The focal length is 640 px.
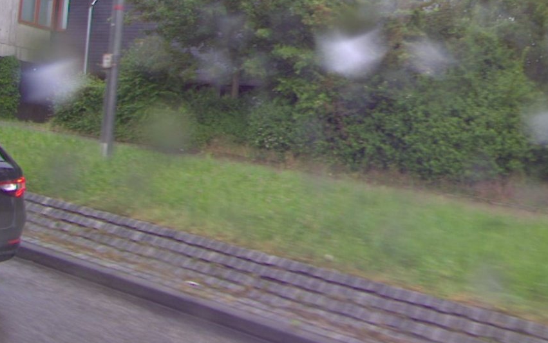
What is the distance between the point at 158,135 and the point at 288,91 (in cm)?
370

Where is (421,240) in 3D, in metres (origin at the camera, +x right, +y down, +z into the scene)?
(1.41, 0.63, 5.96)

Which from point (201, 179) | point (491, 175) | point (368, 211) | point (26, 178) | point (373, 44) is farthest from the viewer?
point (373, 44)

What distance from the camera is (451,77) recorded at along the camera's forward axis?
1427 cm

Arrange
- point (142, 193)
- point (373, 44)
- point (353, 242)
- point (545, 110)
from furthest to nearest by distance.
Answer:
point (373, 44), point (545, 110), point (142, 193), point (353, 242)

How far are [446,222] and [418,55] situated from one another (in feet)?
28.0

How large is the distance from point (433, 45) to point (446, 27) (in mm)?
827

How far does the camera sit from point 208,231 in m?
6.56

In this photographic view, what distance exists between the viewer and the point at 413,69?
16.4 metres

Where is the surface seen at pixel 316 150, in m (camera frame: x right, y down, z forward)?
(1.04, -0.49, 15.21)

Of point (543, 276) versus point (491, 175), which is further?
point (491, 175)

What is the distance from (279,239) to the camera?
6.25m

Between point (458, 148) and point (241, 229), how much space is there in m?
8.68

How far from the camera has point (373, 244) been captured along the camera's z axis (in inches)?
234

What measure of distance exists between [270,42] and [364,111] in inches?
119

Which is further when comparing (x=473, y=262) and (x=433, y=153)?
(x=433, y=153)

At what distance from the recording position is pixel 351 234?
6201 millimetres

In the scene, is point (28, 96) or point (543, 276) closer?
point (543, 276)

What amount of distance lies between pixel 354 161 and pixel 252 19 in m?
4.51

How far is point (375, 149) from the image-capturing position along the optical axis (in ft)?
47.3

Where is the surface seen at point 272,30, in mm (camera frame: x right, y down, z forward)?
(-20, -3426, 16205)

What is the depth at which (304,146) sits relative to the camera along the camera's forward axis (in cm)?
1545

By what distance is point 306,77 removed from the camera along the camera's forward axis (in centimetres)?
1625
